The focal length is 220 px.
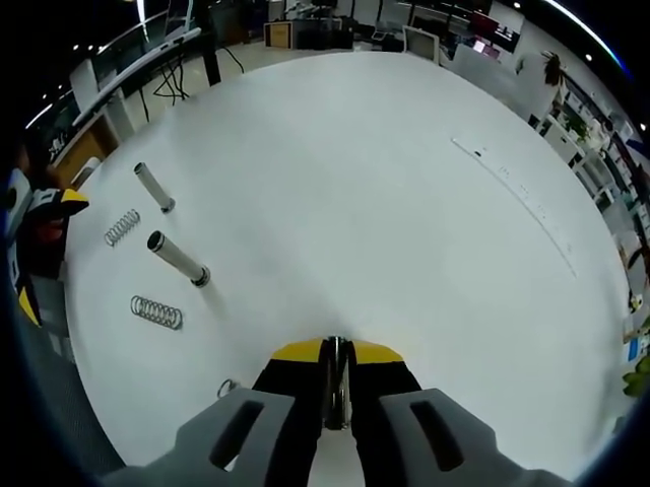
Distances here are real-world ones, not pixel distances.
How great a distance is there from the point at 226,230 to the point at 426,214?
0.552 ft

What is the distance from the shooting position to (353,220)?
16.8 centimetres

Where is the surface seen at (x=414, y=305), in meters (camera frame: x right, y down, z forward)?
(0.057, 0.040, 0.139)

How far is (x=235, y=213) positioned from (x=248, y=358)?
0.372 ft

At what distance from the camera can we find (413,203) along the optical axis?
0.594ft

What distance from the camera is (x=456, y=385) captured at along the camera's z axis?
113 mm

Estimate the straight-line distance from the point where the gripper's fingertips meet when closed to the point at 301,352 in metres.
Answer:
0.038

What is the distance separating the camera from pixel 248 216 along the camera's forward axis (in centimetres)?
16.3

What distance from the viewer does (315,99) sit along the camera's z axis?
0.863 feet

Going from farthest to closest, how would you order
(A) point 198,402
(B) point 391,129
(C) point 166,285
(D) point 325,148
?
(B) point 391,129, (D) point 325,148, (C) point 166,285, (A) point 198,402

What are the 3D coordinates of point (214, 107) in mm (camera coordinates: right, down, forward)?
(-195, -232, 258)

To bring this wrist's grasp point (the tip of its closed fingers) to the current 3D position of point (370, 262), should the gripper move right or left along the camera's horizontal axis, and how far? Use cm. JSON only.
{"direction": "right", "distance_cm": 2.2}

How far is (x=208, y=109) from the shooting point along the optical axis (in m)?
0.256

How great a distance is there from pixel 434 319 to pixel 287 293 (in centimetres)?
10.4

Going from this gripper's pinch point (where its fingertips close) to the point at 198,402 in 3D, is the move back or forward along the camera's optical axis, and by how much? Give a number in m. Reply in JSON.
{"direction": "back", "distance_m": 0.029}

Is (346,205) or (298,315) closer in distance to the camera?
(298,315)

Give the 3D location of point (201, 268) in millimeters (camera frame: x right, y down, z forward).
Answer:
(-95, 15, 134)

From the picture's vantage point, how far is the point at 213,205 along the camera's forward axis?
0.167 meters

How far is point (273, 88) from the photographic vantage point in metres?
0.285

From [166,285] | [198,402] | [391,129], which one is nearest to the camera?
[198,402]

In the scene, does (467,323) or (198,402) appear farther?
(467,323)

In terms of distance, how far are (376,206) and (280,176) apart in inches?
3.54

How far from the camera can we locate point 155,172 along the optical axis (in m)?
0.187

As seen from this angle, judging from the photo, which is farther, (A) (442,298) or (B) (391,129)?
(B) (391,129)

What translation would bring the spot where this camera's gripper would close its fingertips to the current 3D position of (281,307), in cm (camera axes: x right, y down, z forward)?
(-3.7, -2.3, 0.8)

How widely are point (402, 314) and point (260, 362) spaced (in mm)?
99

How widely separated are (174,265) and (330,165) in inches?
6.20
